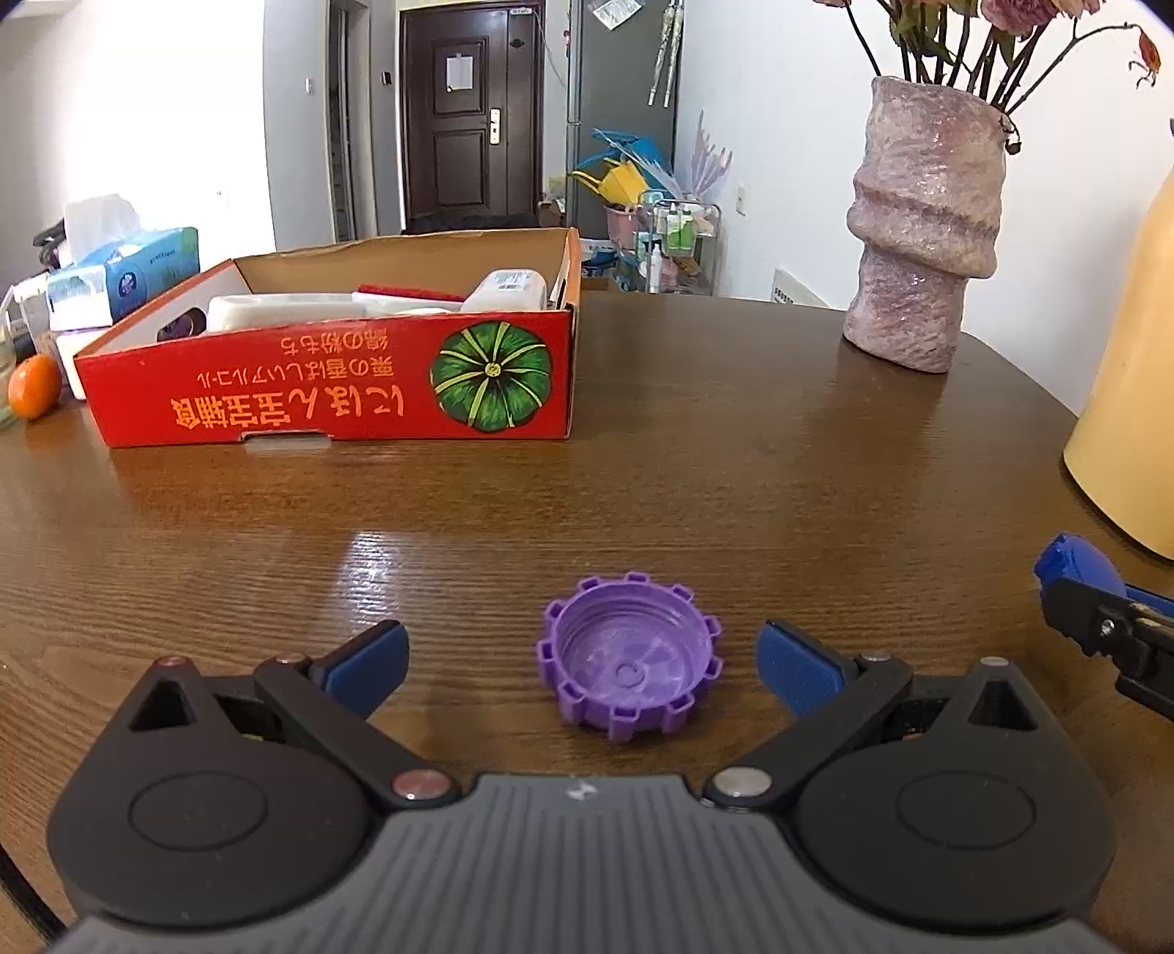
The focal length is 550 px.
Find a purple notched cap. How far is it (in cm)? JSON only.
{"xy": [625, 650], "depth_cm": 16.4}
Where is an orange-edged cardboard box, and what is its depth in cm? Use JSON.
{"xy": [368, 379], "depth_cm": 25.2}
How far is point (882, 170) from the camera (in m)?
0.33
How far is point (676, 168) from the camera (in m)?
2.38
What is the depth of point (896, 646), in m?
0.17
